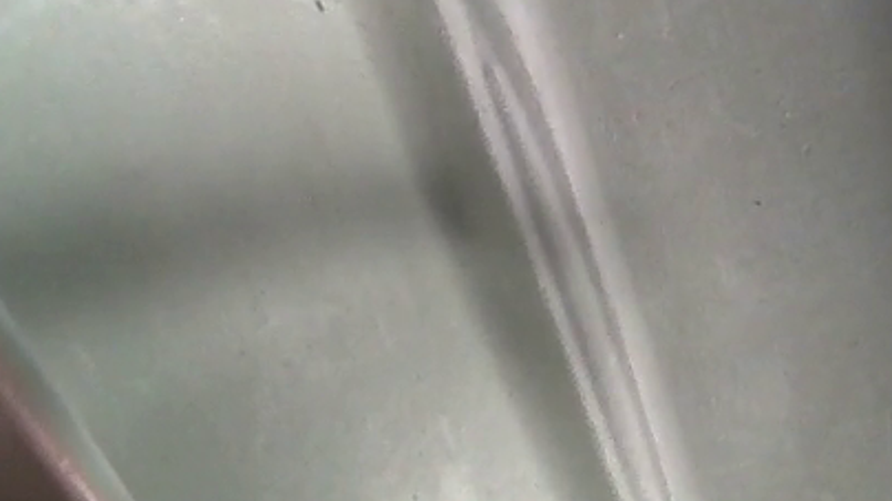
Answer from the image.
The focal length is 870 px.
**To get the tool pointing straight at the case @ column 603, row 91, which way do I go and by how much? Give it in inches.**
right 0.3 in; up 1.2 in

**Tell me the along-axis distance from the gripper's tips to the case @ column 603, row 91. Give it in inches.**
1.4 in

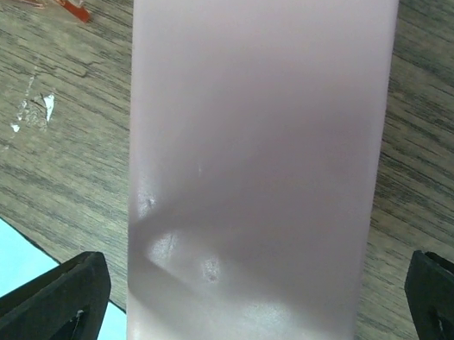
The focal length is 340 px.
**Tell me the along-axis distance from the gripper's tips to the light blue cloth @ column 10, row 261. Give it in inches.**
1.4 in

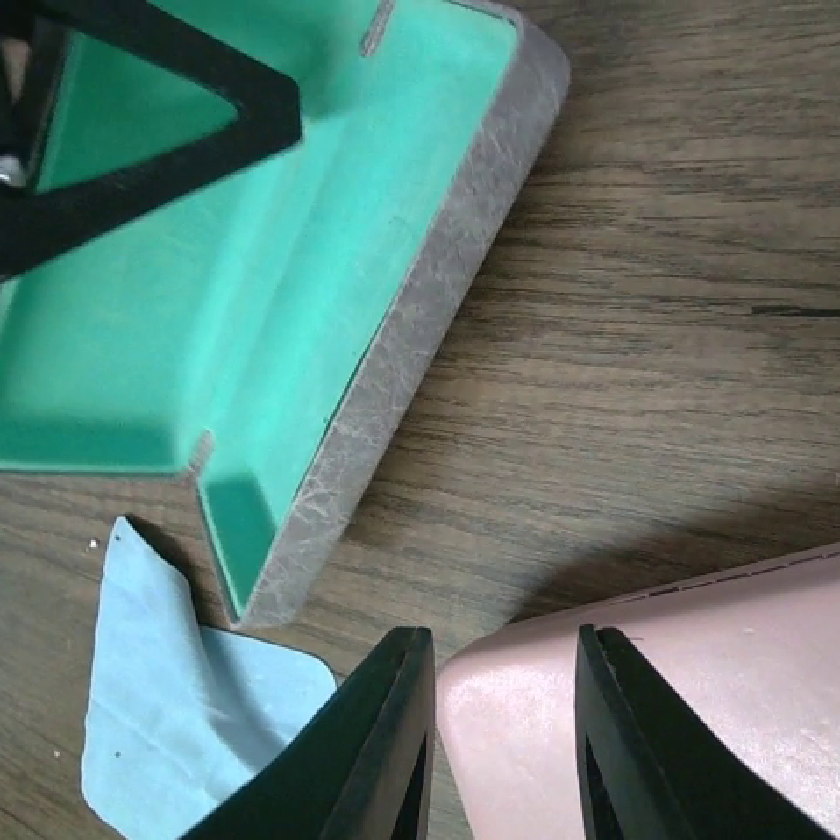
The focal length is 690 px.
**Tell me the along-axis distance from the gripper's tips to the light blue fabric cloth @ column 193, row 705. Give it in inches.**
4.4 in

